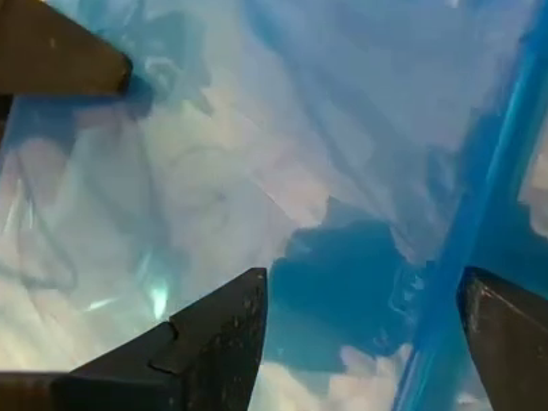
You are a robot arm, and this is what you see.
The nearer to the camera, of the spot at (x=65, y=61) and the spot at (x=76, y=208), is the spot at (x=65, y=61).
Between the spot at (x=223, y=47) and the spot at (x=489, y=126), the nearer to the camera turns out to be the spot at (x=489, y=126).
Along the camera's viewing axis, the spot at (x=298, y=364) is 0.134 m out.
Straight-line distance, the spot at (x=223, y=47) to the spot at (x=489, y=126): 0.085 m.
